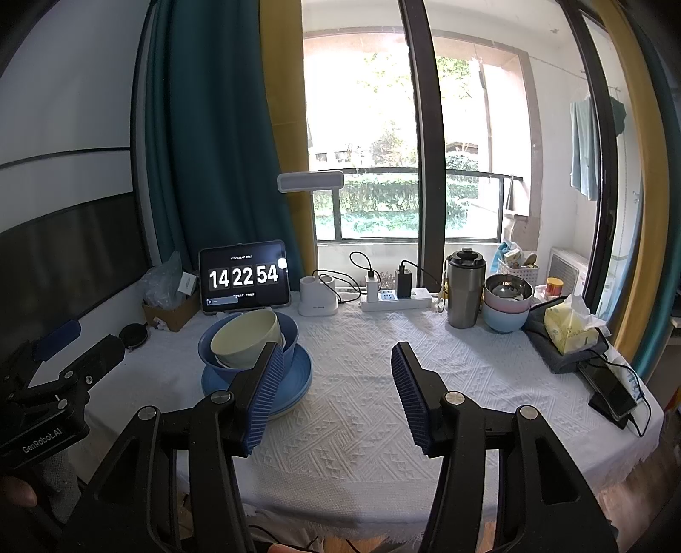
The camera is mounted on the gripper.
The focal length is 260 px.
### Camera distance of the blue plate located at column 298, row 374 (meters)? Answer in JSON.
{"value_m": 0.440}

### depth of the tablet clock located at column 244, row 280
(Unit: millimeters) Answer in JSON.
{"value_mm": 675}

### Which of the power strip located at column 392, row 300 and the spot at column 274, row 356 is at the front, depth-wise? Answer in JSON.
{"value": "spot at column 274, row 356"}

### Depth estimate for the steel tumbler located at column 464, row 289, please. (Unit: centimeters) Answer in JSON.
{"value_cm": 51.3}

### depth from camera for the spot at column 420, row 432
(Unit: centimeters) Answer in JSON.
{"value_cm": 7.3}

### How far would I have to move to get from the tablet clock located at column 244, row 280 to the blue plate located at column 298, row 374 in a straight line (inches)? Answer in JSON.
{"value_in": 13.3}

